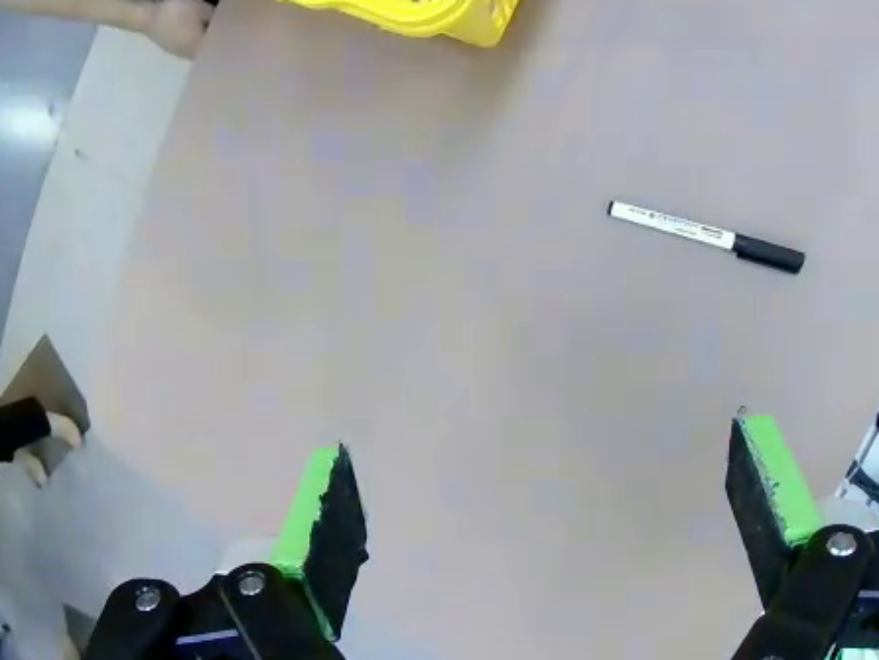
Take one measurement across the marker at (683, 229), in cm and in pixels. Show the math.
Physical size ≈ 13.9 cm
Opposite edges: (609, 207), (803, 265)
Size in the image = √((803 − 609)² + (265 − 207)²) = 202 px
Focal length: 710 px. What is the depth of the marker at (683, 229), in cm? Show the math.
Distance from the camera = focal length × physical size ÷ size in the image = 710 × 13.9 ÷ 202 = 48.9 cm
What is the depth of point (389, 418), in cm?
51.4
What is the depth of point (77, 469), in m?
1.63
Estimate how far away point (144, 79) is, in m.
1.61
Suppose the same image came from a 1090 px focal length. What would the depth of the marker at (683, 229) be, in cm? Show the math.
Distance from the camera = focal length × physical size ÷ size in the image = 1090 × 13.9 ÷ 202 = 75.0 cm
